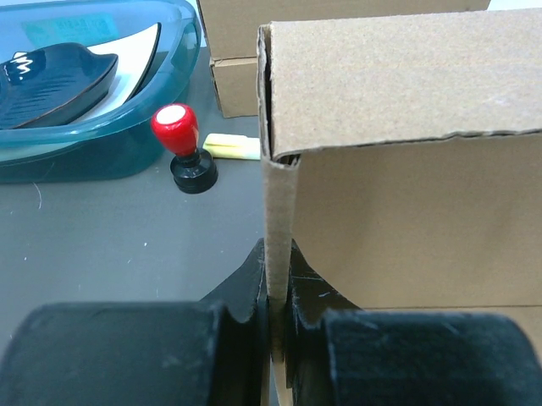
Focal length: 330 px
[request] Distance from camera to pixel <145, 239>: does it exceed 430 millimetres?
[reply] No.
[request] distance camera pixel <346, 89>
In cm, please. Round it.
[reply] 7 centimetres.
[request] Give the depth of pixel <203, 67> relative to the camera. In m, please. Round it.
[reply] 0.44 metres.
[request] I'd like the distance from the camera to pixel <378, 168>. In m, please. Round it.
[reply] 0.13 metres.
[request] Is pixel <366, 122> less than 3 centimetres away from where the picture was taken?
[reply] No.
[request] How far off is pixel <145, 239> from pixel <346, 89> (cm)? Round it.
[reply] 25 centimetres.
